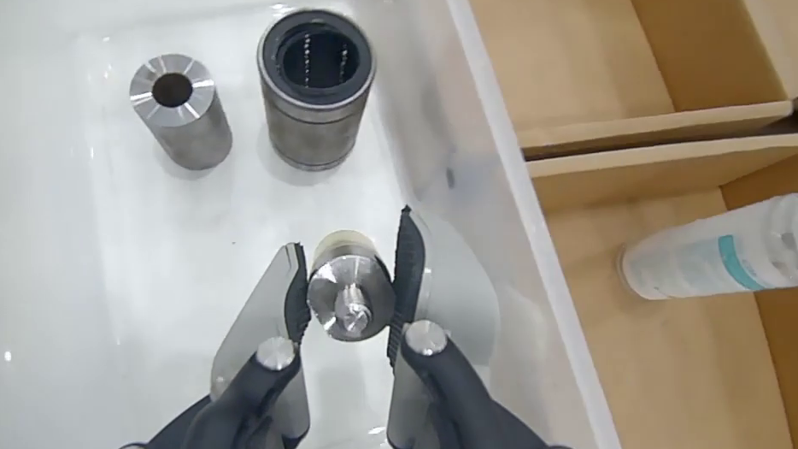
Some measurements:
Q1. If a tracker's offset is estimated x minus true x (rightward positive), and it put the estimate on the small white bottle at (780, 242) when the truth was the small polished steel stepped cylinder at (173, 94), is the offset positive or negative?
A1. positive

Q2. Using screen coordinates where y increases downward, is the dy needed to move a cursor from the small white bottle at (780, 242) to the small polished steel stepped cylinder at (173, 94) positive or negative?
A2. negative

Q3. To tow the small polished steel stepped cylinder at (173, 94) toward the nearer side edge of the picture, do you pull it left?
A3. yes

